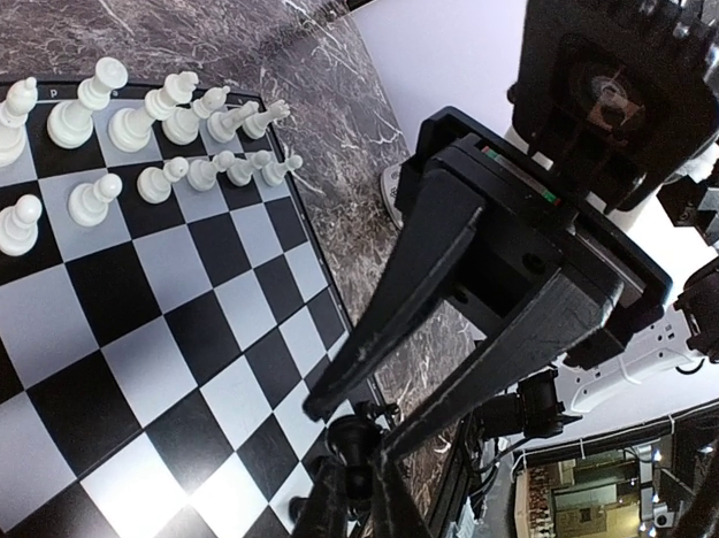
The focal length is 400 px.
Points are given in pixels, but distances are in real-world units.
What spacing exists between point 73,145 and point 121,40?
3.77 inches

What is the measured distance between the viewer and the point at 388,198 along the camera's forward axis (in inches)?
17.39

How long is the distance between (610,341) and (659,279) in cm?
2.8

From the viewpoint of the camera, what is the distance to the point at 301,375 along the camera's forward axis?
206mm

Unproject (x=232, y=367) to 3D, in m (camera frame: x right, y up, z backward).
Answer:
(-0.056, -0.043, -0.164)

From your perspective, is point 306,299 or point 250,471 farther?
point 306,299

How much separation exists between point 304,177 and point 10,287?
0.239 m

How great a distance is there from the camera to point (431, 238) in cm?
10.6

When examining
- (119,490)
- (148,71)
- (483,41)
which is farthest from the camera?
(483,41)

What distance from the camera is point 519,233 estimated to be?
0.107 m

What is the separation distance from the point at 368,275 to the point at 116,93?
10.31 inches

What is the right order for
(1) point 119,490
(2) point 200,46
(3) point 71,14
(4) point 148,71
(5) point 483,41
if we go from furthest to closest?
(5) point 483,41
(2) point 200,46
(4) point 148,71
(3) point 71,14
(1) point 119,490

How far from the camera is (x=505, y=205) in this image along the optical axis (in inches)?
4.16

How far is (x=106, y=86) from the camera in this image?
0.322ft

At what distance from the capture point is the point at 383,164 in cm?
49.3

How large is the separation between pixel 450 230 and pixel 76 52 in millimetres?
190

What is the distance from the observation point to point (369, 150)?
0.466 metres

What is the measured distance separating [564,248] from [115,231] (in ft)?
0.498

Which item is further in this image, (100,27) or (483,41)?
(483,41)

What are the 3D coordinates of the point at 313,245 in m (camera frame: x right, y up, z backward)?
(-0.030, 0.015, -0.257)

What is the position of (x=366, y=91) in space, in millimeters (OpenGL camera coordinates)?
(11, 256, -532)

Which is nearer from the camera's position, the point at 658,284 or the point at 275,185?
the point at 658,284

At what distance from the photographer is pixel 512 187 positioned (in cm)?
11.0
